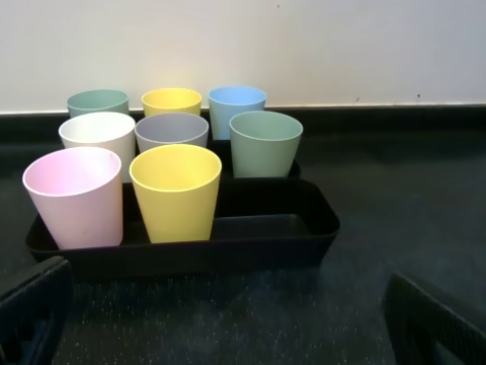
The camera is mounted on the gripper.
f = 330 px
You're trying to reach the pink cup at (x=71, y=178). Move left or right?
From what I can see, left.
What's the straight-line gap from fingertip to the black tray at (x=275, y=226)?
approx 251 millimeters
How far ahead of the fingertips is the yellow cup at (x=174, y=170), measured along the gripper's pointing direction?
Something like 196 millimeters.
